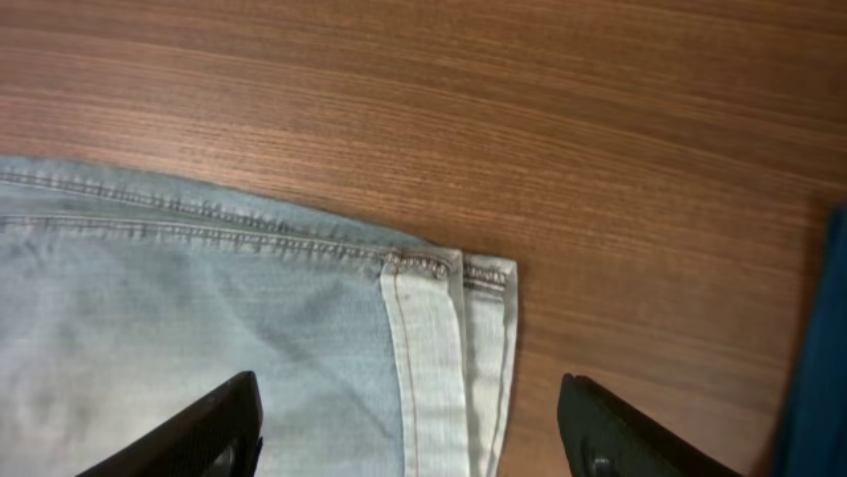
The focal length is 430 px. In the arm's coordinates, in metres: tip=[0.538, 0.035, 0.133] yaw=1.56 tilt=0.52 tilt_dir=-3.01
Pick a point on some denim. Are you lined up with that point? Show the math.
Denim: pixel (183, 282)
Spot straight below the gripper: (441, 323)
Gap right in the picture ≈ -0.151 m
Gap up in the picture ≈ 0.020 m
Picture right, in the arm's axes = (cos(yaw), sin(yaw)) = (cos(1.56), sin(1.56)) = (0.011, 1.000)
Picture up, in the arm's axes = (-sin(yaw), cos(yaw)) = (-1.000, 0.011)
Move = gap right × picture right + gap up × picture up = -0.151 × (0.011, 1.000) + 0.020 × (-1.000, 0.011) = (-0.022, -0.151) m
Target = tip + move = (0.538, 0.035) + (-0.022, -0.151) = (0.516, -0.116) m
Distance to move = √((-0.022)² + (-0.151)²) = 0.153 m
Lined up (within 0.02 m)? 0.153 ≥ 0.02, so no
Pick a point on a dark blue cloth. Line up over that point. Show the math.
Dark blue cloth: pixel (810, 456)
Spot straight below the gripper: (441, 323)
Gap right in the picture ≈ 0.176 m
Gap up in the picture ≈ -0.059 m
Picture right, in the arm's axes = (cos(yaw), sin(yaw)) = (cos(1.56), sin(1.56)) = (0.011, 1.000)
Picture up, in the arm's axes = (-sin(yaw), cos(yaw)) = (-1.000, 0.011)
Move = gap right × picture right + gap up × picture up = 0.176 × (0.011, 1.000) + (-0.059) × (-1.000, 0.011) = (0.061, 0.175) m
Target = tip + move = (0.538, 0.035) + (0.061, 0.175) = (0.599, 0.210) m
Distance to move = √(0.061² + 0.175²) = 0.185 m
Lined up to begin with (within 0.02 m)? 0.185 ≥ 0.02, so no
